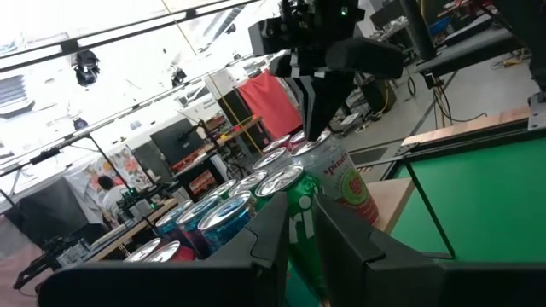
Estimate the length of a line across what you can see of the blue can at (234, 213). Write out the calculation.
Physical size ~ 5.1 cm
Edge pixels: (205, 238), (254, 196)
Size in the image = sqrt((254 - 205)**2 + (238 - 196)**2) = 65 px
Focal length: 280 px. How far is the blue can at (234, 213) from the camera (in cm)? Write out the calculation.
Depth = focal length * physical size / size in the image = 280 * 5.1 / 65 = 22.0 cm
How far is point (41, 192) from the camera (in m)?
3.235
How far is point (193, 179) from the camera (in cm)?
339.5
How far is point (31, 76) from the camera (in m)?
3.261
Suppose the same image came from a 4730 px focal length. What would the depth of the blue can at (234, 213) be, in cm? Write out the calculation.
Depth = focal length * physical size / size in the image = 4730 * 5.1 / 65 = 371.1 cm
